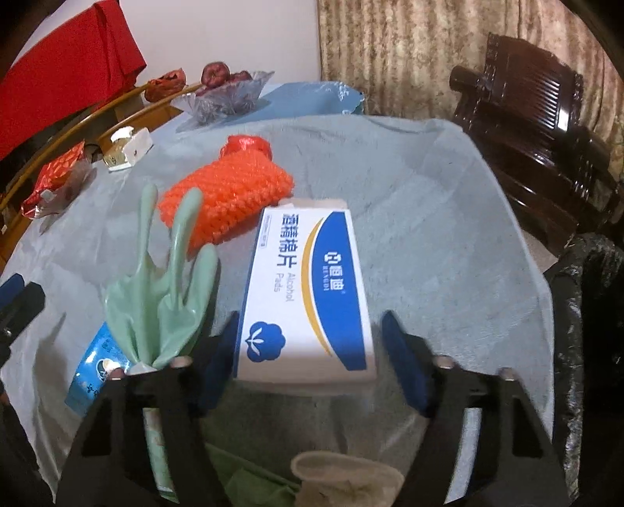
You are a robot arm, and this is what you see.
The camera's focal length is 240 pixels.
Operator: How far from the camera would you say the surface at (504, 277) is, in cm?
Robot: The camera is 12.0 centimeters from the surface at (504, 277).
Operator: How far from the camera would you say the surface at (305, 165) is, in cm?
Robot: 24.5 centimeters, roughly.
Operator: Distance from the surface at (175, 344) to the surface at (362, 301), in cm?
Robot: Roughly 9.5 centimeters in a straight line.
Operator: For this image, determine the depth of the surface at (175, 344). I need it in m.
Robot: The surface at (175, 344) sits about 0.101 meters away.
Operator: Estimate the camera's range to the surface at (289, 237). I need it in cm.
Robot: It's roughly 12.5 centimeters from the lens.
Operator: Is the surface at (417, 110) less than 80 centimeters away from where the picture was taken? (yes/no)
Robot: No
